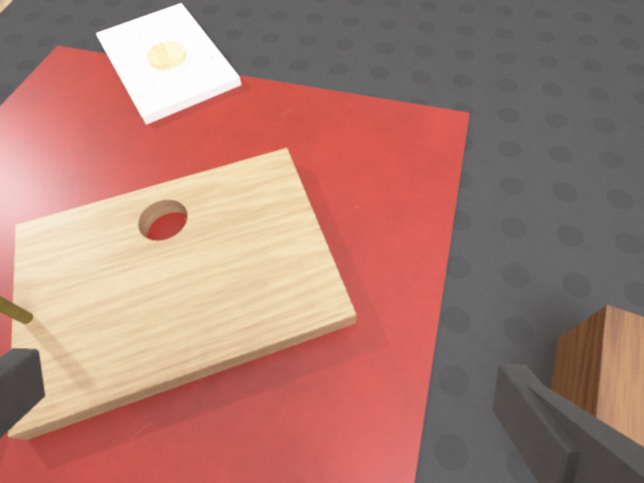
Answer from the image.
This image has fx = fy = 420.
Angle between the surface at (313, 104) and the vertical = 90°
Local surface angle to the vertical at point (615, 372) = 90°
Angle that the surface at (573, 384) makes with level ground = 90°
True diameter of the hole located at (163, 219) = 3.7 centimeters
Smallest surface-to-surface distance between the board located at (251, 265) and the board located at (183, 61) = 9.0 centimeters
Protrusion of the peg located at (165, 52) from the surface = 0.6 centimeters
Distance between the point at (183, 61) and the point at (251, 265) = 24.8 centimeters
